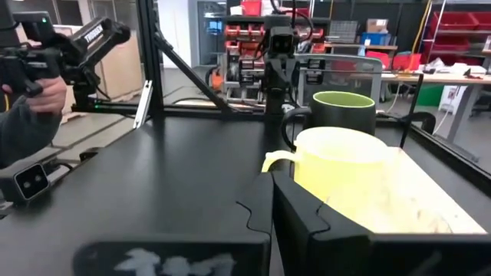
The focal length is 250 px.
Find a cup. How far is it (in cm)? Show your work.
Pixel: (341, 110)
Endpoints: (280, 125), (375, 108)
Span in the image = √((375 − 280)² + (125 − 108)²) = 97 px
Actual span ≈ 12.2 cm
Depth = focal length × actual span / span in the image = 250 × 12.2 / 97 = 31.4 cm
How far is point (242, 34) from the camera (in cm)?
212.9
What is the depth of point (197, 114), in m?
0.722
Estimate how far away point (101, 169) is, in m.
0.432
